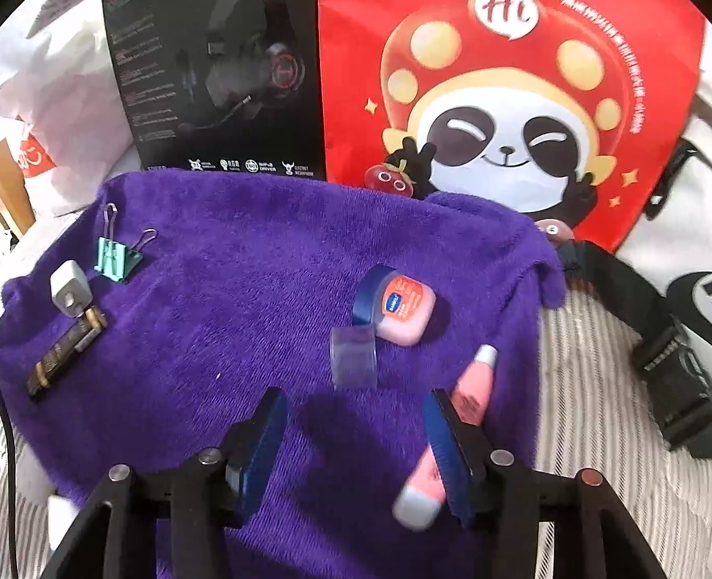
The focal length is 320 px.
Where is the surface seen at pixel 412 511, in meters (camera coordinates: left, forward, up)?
(-0.021, 0.095, -0.081)

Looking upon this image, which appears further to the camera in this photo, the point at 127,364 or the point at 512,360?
the point at 127,364

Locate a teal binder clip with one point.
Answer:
(114, 257)

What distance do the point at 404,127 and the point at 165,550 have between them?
0.25m

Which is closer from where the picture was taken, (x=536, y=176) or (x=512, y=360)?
(x=512, y=360)

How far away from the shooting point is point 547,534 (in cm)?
9.2

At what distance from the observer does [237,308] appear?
0.17 metres

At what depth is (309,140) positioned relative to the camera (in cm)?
21.5

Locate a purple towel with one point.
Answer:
(246, 283)

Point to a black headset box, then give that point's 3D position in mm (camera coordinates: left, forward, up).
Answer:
(215, 66), at (103, 176, 168)

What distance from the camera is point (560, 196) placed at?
0.549 feet

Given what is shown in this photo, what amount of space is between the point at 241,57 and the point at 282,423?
229 mm

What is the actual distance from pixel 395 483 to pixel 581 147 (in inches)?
8.02

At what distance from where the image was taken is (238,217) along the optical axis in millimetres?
203

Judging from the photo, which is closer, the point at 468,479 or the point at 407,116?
the point at 468,479

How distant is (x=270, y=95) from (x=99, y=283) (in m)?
0.18

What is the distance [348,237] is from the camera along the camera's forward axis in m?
0.18

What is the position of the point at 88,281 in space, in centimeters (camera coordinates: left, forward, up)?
(20.6, 18.2, 1.1)

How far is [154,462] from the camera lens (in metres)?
0.11

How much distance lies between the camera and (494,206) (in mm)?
165

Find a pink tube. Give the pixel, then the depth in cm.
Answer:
(471, 384), 12.6 cm

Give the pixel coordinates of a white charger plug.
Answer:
[69, 288]

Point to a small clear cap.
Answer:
(354, 356)
